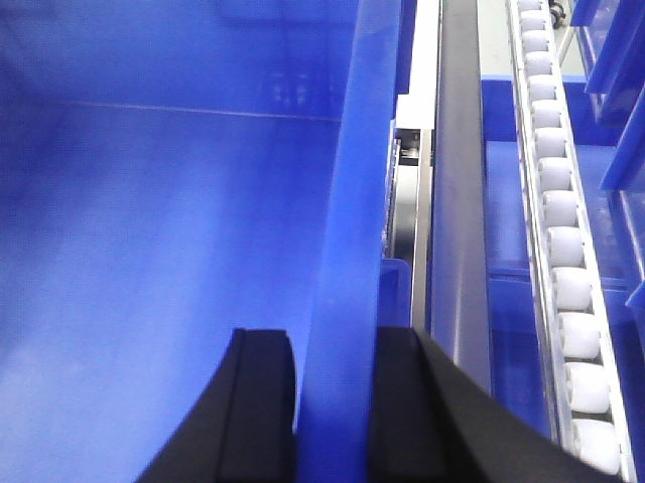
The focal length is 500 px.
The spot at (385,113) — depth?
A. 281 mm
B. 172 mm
B.
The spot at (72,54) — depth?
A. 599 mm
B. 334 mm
B.
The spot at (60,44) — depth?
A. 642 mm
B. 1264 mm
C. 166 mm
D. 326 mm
D.
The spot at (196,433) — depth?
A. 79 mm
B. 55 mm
A.
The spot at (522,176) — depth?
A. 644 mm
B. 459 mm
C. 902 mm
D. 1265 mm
B.
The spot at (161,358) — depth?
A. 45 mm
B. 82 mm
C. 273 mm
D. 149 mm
C.
